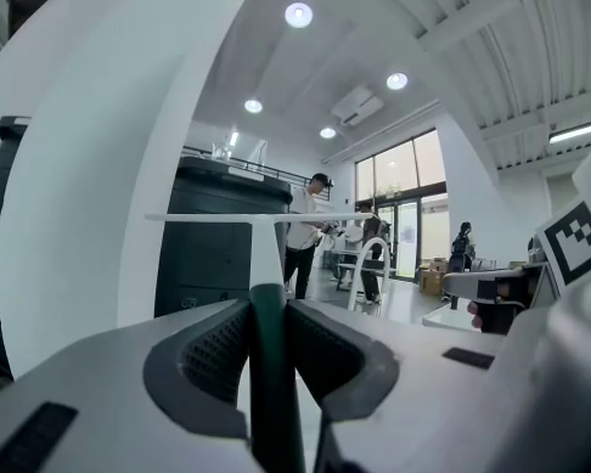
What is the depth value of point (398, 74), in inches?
121.5 in
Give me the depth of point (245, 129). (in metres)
5.173 m
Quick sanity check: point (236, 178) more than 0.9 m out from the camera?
No
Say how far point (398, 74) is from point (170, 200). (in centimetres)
524.7 cm
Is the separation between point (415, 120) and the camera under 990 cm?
Yes
